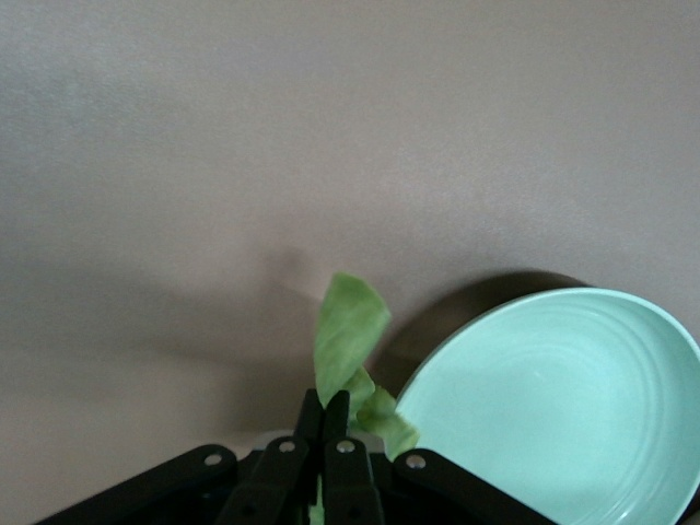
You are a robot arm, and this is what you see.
is the lettuce near [349, 340] further away than 30 cm from cam
Yes or no? -> No.
Depth to the point at [386, 291], please. -> About 21.4 cm.
Estimate the camera's range to the mint plate near [559, 405]. -> About 24.4 cm.
